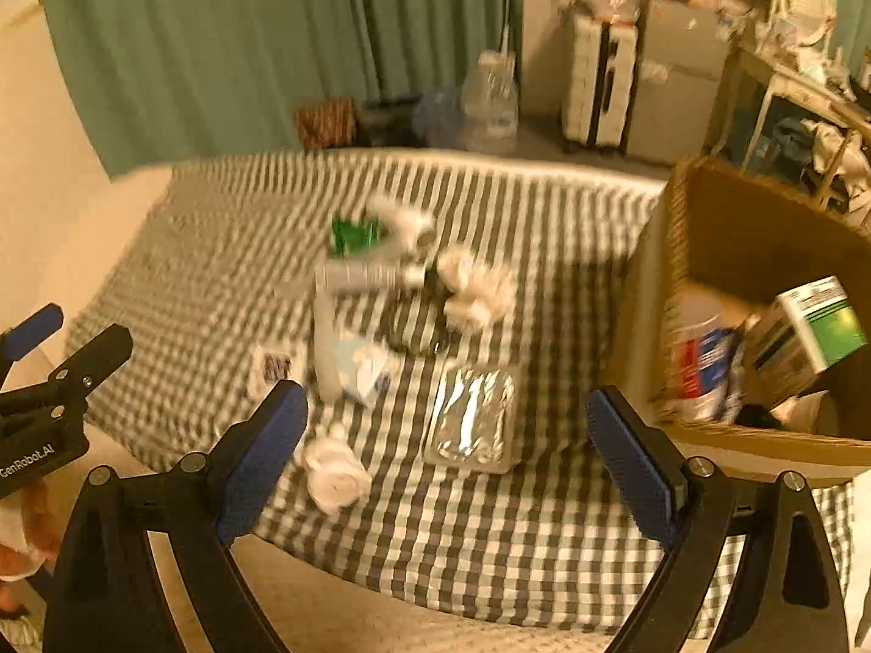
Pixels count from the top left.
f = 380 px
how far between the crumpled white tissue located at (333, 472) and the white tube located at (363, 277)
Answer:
about 7.9 inches
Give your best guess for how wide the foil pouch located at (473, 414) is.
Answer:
about 2.8 inches
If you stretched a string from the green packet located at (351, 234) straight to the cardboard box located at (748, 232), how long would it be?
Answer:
about 16.2 inches
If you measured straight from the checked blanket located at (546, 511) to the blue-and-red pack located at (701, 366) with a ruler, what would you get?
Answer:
about 6.2 inches
